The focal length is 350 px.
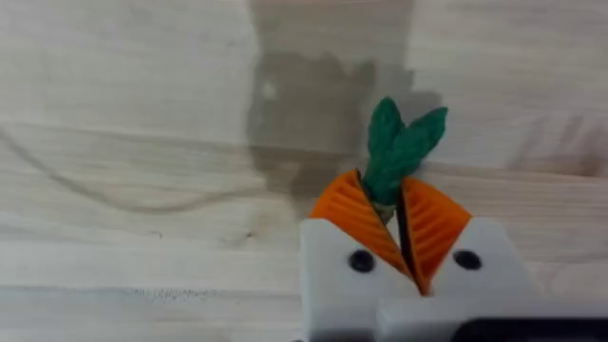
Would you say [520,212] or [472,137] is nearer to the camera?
[472,137]

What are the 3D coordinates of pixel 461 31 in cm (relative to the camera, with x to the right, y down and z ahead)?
(8.7, -7.7, 18.8)

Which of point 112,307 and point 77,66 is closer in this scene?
point 77,66

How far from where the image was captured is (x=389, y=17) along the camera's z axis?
180mm

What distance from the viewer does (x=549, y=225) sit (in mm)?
286

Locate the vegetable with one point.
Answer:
(401,143)

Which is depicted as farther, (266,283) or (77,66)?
(266,283)

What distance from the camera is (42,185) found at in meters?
0.218

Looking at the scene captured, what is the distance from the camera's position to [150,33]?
174mm

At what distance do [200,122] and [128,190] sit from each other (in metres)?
0.072

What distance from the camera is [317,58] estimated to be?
0.189 m

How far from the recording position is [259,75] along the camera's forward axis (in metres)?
0.191

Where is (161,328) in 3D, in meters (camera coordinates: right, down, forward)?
(-0.126, 0.139, 0.313)

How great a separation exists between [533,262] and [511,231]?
5.5 cm

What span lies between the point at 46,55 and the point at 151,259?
0.507 feet

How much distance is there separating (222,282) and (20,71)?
196 millimetres

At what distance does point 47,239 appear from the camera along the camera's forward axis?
9.57 inches

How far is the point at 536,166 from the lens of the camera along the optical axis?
0.816 ft
